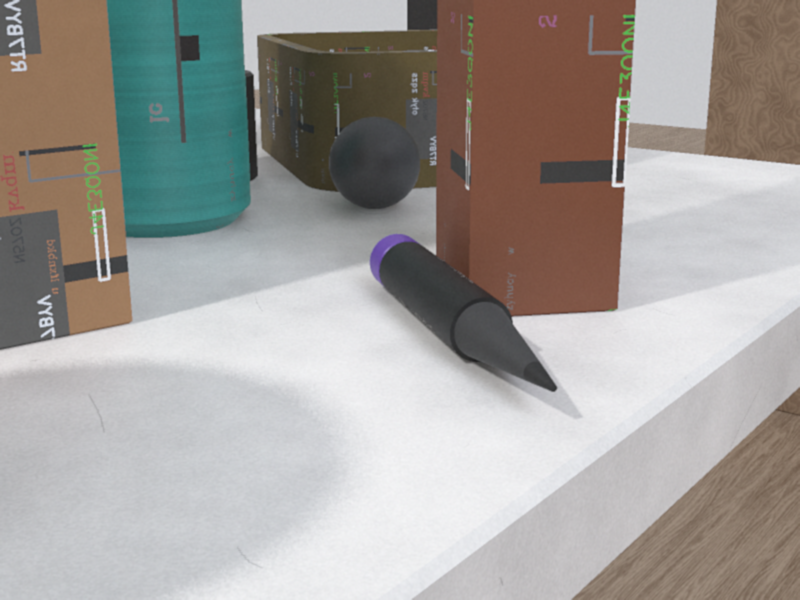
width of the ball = 3 cm
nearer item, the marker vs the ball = the marker
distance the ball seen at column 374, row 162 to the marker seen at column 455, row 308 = 15 cm
